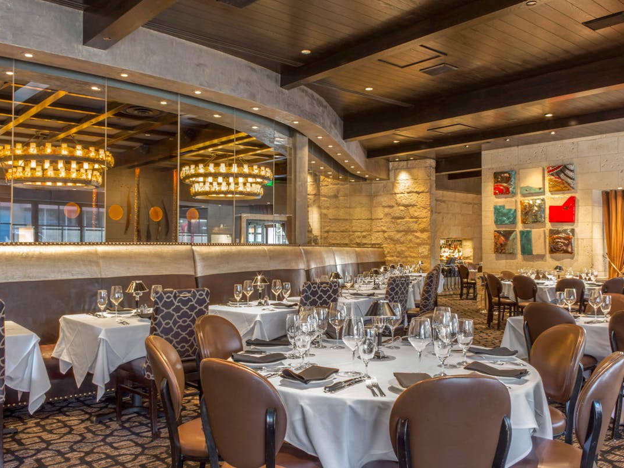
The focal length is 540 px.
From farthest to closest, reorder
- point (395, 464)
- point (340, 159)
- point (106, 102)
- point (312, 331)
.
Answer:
point (340, 159)
point (106, 102)
point (312, 331)
point (395, 464)

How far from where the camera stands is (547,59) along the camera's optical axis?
6.94m

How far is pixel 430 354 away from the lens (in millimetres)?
2804

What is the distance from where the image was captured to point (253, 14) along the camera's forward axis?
557 centimetres

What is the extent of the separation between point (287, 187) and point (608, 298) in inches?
241

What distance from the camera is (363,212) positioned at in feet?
47.1

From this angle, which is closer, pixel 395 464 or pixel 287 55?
pixel 395 464

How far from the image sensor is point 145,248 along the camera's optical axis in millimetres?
6274

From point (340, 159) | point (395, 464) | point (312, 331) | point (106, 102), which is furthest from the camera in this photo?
point (340, 159)

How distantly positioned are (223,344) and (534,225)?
9.46 meters

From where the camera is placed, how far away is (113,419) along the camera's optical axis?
14.0ft

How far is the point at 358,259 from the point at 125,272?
6.43 m

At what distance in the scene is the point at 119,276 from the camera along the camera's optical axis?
19.3ft

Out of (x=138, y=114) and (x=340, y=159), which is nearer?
(x=138, y=114)

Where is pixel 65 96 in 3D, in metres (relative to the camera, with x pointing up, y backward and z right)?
(1.55, -6.06, -2.78)

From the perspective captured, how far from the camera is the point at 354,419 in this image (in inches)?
79.0

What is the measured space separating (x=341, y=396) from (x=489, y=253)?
34.2ft

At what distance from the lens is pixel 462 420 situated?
170 cm

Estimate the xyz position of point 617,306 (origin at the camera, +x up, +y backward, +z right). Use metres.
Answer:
(-0.65, -4.82, 2.74)

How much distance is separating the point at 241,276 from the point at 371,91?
11.7 ft

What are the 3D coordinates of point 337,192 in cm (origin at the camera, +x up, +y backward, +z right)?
(106, -1365, 64)

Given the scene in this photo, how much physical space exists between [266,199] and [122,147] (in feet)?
9.64

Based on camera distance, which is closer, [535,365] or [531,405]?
[531,405]
